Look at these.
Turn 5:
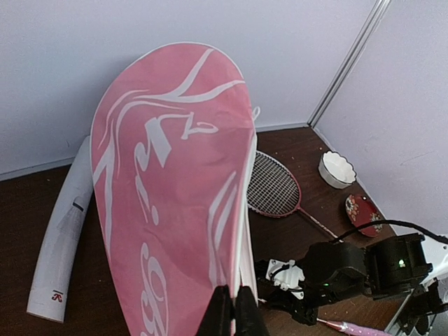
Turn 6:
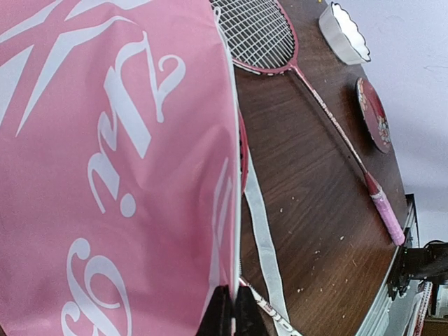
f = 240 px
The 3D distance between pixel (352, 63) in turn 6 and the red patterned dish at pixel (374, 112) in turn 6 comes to 5 inches.
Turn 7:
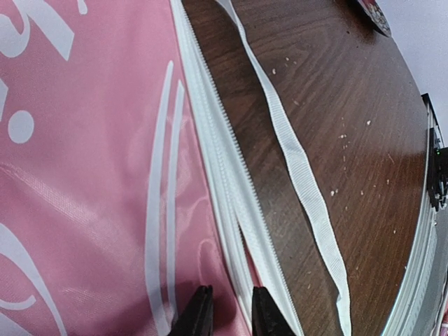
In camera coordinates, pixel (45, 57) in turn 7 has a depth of 3 inches.
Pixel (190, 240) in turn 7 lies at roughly 4 inches from the camera.
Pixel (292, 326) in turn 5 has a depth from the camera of 15 inches.
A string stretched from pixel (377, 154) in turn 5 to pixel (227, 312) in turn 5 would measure 34 inches.
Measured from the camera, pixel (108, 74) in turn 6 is 5 inches away.
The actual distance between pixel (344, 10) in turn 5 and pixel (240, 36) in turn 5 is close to 15 inches.
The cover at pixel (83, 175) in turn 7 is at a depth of 3 inches.
